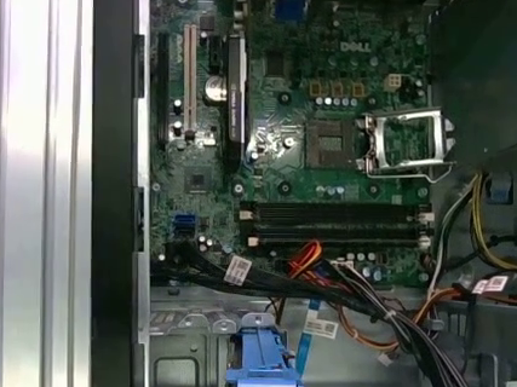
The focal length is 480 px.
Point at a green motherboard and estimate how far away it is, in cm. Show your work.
Pixel: (309, 127)
Endpoints: (289, 258), (292, 19)
Apparent size = sqrt((292 - 289)^2 + (258 - 19)^2) = 239 px
Actual size ≈ 19.9 cm
Depth = focal length * actual size / apparent size = 480 * 19.9 / 239 = 40.0 cm
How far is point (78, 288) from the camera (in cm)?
39.4
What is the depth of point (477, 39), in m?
0.353
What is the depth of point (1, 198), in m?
0.393
